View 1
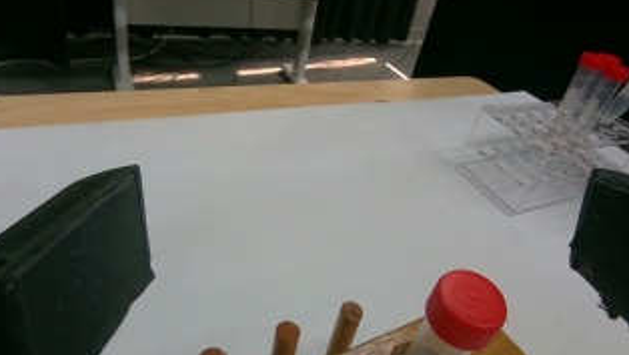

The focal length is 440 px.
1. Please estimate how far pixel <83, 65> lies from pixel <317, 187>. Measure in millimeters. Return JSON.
{"estimate_mm": 1787}
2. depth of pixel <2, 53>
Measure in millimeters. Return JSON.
{"estimate_mm": 1708}
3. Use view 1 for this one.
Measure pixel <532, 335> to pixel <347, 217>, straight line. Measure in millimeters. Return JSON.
{"estimate_mm": 152}
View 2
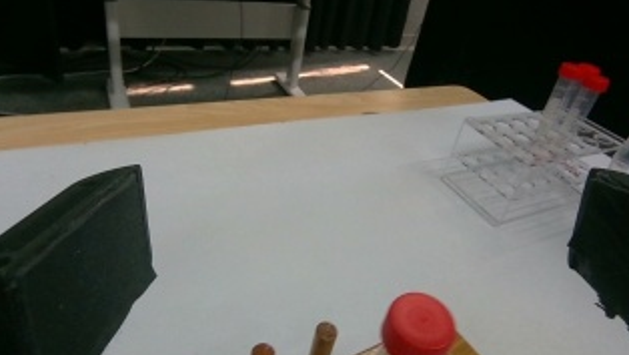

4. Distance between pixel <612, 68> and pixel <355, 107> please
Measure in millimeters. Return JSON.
{"estimate_mm": 783}
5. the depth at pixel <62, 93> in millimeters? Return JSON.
{"estimate_mm": 1691}
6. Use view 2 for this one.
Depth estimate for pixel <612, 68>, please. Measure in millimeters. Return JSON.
{"estimate_mm": 1015}
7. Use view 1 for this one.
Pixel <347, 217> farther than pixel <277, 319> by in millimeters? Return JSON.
{"estimate_mm": 88}
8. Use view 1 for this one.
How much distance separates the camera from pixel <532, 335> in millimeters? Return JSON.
{"estimate_mm": 287}
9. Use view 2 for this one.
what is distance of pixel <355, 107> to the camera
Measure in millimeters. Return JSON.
{"estimate_mm": 609}
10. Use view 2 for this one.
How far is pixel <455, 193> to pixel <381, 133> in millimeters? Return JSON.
{"estimate_mm": 122}
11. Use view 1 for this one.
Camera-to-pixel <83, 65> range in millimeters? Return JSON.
{"estimate_mm": 1802}
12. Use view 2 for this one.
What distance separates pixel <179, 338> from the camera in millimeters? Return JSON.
{"estimate_mm": 258}
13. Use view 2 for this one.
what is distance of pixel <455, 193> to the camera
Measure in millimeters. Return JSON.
{"estimate_mm": 433}
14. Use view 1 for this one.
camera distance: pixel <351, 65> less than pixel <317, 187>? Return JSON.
{"estimate": false}
